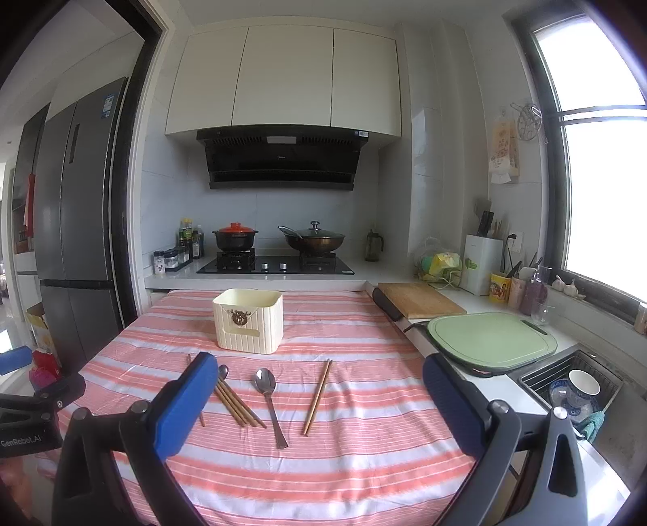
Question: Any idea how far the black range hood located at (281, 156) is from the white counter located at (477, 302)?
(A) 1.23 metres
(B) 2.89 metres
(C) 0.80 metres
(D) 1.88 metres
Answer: A

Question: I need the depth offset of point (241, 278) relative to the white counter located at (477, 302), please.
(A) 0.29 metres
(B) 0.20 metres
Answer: B

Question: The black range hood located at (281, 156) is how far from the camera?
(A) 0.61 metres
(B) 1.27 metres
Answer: B

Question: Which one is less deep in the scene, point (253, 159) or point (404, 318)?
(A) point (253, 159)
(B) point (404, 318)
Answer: B

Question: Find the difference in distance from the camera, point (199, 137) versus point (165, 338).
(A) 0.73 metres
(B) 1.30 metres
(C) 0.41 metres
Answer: C

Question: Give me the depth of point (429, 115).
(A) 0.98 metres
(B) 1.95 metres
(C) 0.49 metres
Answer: A

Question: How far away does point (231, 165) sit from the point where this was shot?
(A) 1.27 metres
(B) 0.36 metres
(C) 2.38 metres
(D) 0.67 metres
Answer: A

